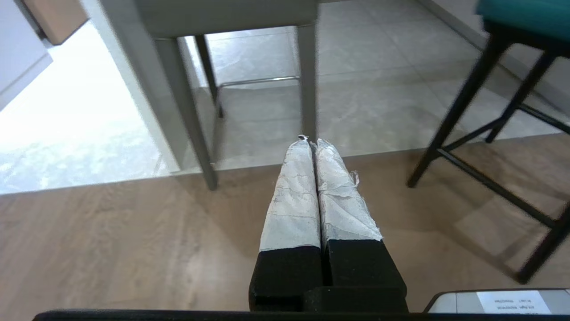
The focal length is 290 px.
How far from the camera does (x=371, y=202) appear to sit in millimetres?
926

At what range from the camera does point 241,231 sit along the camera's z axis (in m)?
0.879

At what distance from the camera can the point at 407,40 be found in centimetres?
168.7

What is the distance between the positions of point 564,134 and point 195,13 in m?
1.343

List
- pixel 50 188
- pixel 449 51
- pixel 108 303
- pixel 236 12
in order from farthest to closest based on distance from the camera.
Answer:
pixel 449 51 > pixel 50 188 > pixel 108 303 > pixel 236 12

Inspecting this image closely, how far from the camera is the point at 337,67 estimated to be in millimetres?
1530

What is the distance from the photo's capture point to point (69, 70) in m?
1.727

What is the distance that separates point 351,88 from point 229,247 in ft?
3.093

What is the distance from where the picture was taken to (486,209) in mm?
872

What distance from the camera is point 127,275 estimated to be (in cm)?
80.8

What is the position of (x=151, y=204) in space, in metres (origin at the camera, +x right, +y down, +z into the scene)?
(-0.456, 0.139, 0.973)

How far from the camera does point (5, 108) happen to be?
147.5 cm

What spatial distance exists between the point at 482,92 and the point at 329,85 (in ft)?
2.260

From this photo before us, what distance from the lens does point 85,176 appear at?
3.577ft

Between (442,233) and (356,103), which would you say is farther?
(356,103)

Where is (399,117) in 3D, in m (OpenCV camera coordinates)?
(0.482, -0.191, 1.201)

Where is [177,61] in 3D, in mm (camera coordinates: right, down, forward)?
(-252, -237, 667)

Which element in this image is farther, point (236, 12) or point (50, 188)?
point (50, 188)

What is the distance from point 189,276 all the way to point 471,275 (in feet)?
2.495

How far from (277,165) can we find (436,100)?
2.567 ft

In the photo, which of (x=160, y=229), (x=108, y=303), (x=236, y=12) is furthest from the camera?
(x=160, y=229)

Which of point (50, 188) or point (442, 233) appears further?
point (50, 188)

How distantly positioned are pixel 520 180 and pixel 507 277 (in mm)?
379
